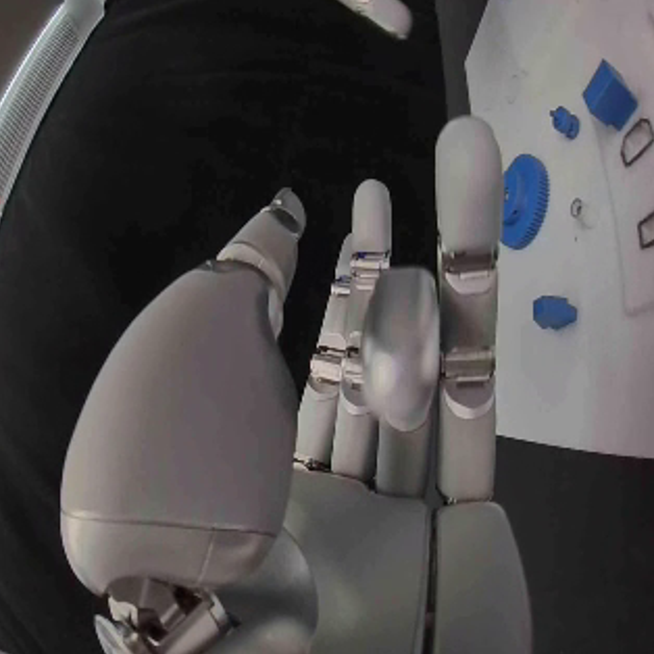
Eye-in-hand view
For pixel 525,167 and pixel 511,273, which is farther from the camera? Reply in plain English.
Pixel 511,273, by depth.
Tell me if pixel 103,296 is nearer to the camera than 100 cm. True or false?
True.
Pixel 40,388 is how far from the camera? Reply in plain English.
49.6 cm or so.
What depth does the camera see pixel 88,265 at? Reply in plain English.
55.8 cm or so.
